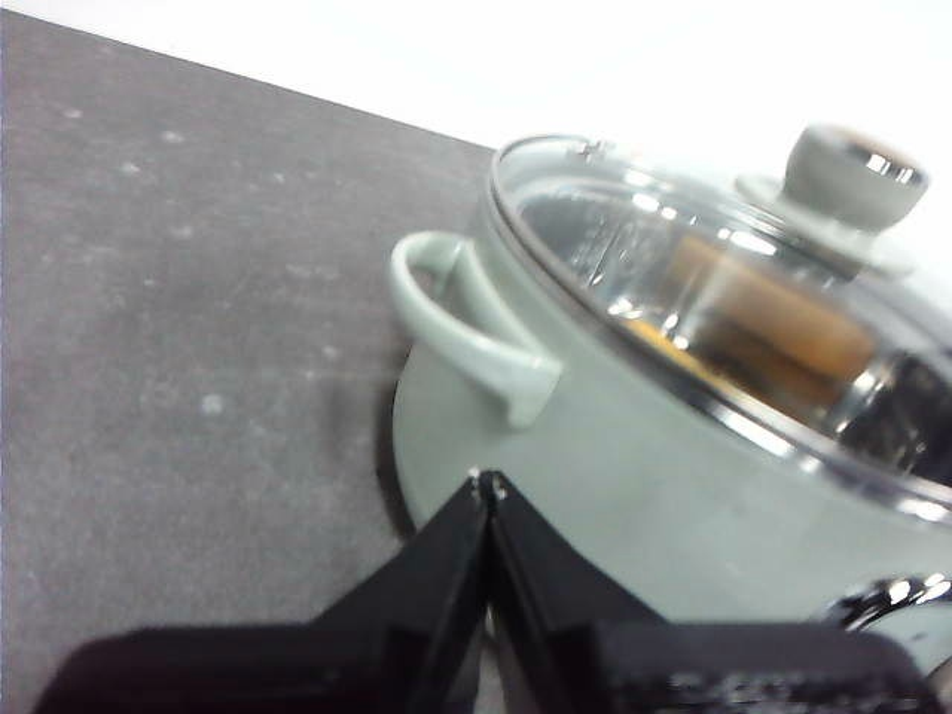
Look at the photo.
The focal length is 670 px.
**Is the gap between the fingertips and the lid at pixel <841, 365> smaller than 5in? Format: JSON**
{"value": false}

